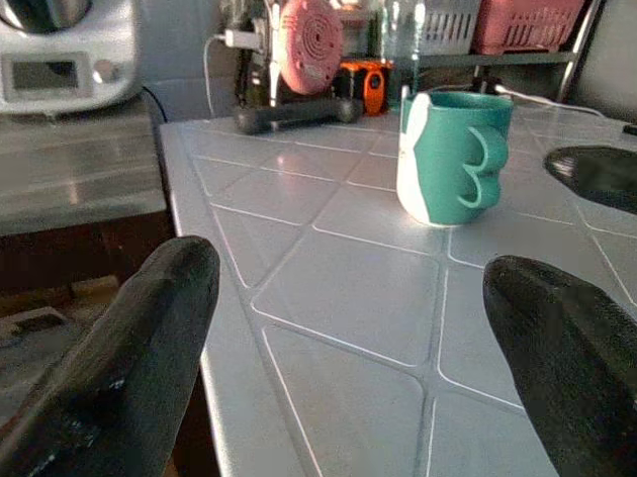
the spot at (150, 98) depth from viewpoint: 0.956 metres
range to the spot at (56, 34): 0.670 metres
camera distance the spot at (240, 11) minus the spot at (125, 175): 0.355 metres
camera range to the spot at (467, 49): 0.838 metres
